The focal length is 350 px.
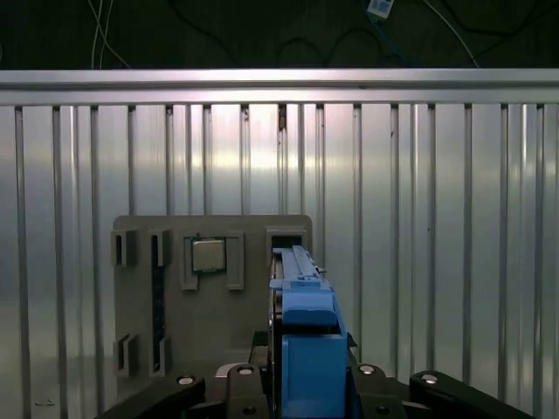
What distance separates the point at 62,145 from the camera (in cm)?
36.6

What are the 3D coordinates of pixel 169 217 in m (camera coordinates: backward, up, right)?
(-0.362, -0.004, -0.112)

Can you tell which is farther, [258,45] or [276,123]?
[258,45]

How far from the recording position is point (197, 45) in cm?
118.0

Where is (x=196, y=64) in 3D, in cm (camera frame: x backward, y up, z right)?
(-118.3, 51.3, -27.6)

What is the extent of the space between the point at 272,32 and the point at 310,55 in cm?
15.2

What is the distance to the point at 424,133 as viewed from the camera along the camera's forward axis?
0.37 metres

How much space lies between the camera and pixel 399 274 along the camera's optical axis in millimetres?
374

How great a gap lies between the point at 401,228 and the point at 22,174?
1.351 feet

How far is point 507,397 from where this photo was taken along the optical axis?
37.8cm

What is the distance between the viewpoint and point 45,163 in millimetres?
365

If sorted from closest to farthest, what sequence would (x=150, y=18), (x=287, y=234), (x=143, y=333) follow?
(x=287, y=234) → (x=143, y=333) → (x=150, y=18)

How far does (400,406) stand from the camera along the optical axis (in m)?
0.09

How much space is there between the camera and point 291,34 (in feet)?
3.88

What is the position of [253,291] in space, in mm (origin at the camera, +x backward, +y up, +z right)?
(-363, -81, -25)

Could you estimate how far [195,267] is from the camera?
350 millimetres

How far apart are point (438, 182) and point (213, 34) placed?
1.07 meters

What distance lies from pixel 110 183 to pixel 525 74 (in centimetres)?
45.9

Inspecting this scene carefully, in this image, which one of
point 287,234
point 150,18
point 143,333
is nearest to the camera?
point 287,234

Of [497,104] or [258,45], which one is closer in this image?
[497,104]

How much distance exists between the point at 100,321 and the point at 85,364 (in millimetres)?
49

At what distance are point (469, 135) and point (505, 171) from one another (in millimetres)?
56

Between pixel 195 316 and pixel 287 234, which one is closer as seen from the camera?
pixel 287 234
